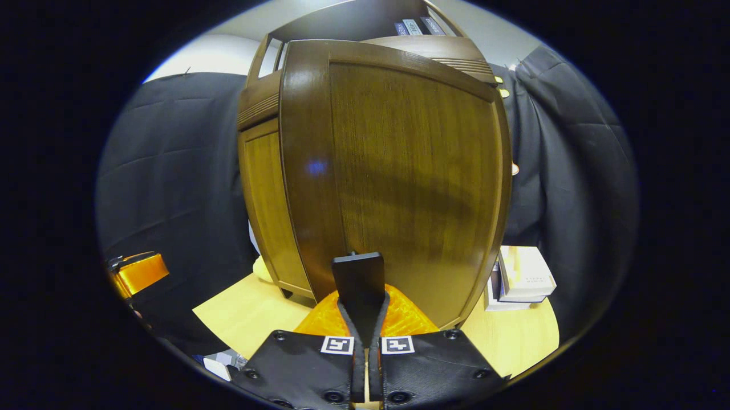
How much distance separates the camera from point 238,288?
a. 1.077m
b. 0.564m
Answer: b
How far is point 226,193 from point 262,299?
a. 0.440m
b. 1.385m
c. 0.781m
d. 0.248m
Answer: c
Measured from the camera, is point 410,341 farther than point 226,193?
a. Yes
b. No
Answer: b
